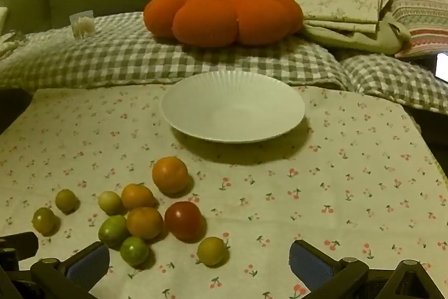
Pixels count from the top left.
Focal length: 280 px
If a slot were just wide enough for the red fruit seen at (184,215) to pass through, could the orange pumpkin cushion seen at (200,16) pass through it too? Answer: no
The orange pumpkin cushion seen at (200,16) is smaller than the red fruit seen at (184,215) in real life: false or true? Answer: false
